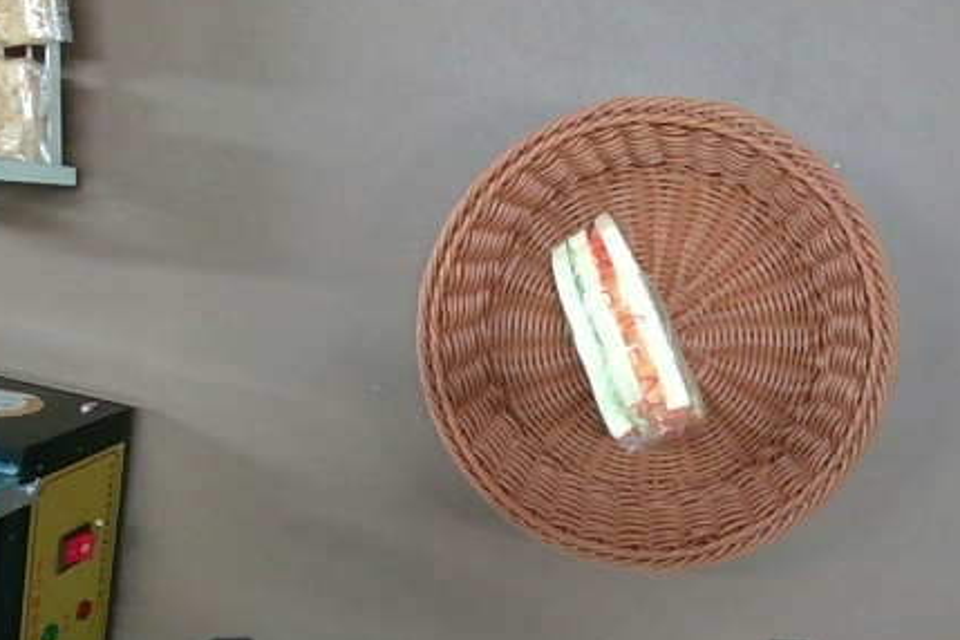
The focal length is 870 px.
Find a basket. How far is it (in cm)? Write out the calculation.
Pixel: (466, 410)
Edges: (417, 333), (896, 333)
Apparent size = 896 − 417 = 479 px
Physical size ≈ 29.4 cm
Depth = focal length × physical size ÷ apparent size = 870 × 29.4 ÷ 479 = 53.4 cm
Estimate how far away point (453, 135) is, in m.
0.576
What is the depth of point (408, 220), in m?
0.588
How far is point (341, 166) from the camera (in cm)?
58.5
